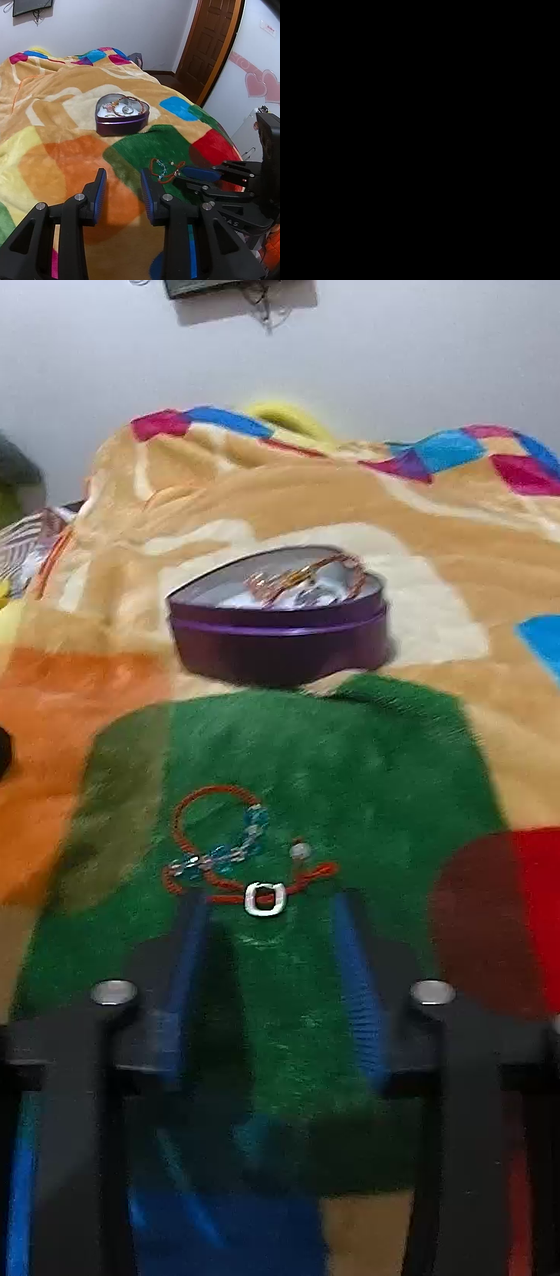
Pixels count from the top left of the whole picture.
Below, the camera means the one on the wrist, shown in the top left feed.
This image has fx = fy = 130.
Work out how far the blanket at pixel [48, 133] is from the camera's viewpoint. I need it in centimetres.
about 17.0 cm
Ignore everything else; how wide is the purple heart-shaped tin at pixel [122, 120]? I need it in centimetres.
about 9.2 cm
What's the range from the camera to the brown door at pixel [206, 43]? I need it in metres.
about 1.216 m
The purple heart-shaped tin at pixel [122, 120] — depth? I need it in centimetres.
about 20.5 cm
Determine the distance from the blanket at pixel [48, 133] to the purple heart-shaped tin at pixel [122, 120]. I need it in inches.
about 4.5 in
